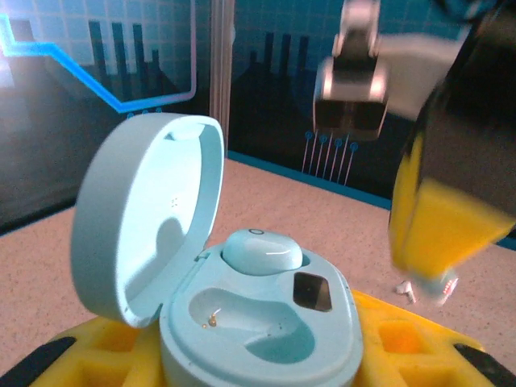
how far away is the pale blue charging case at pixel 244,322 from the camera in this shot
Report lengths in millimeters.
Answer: 59 millimeters.
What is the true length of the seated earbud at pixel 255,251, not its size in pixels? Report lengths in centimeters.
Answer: 2 centimeters.
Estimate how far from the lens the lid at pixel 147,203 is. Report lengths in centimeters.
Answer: 7 centimeters.
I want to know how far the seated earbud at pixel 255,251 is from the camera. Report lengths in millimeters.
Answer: 73 millimeters.
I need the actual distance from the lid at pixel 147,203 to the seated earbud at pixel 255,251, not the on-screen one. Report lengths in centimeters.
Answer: 3 centimeters.
